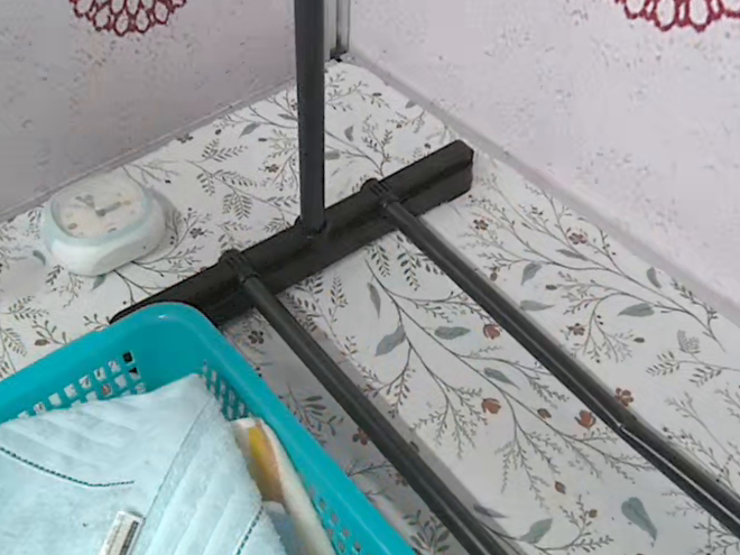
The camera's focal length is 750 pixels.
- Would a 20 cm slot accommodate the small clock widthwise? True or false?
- True.
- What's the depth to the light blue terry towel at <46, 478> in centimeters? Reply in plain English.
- The scene depth at the light blue terry towel at <46, 478> is 44.5 cm.
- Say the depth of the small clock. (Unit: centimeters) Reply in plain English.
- Relative to the camera, the small clock sits at a depth of 68.9 cm.
